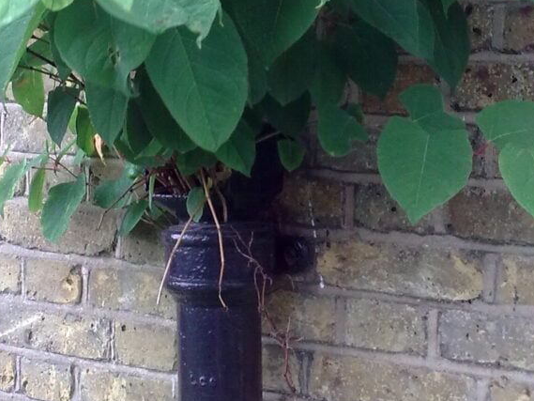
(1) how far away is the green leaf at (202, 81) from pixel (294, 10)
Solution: Around 15 cm.
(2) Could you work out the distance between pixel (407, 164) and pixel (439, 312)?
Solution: 40 cm
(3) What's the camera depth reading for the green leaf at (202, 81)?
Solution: Depth: 126 cm.
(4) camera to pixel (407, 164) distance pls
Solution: 138 cm, roughly.
